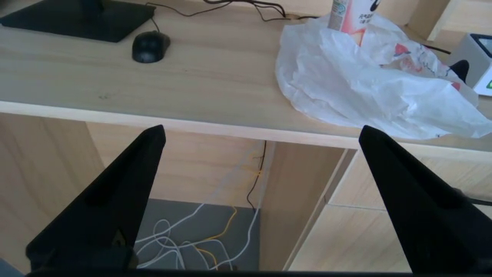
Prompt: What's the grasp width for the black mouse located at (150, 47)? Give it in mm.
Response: approximately 56 mm

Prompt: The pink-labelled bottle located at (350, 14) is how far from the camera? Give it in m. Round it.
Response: approximately 0.35 m

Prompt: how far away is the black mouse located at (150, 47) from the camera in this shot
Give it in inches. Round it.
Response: approximately 16 in

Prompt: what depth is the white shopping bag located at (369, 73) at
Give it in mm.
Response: approximately 255 mm

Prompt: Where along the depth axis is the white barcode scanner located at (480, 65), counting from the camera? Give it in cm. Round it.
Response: approximately 41 cm

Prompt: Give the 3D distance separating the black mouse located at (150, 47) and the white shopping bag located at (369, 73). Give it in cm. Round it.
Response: approximately 32 cm

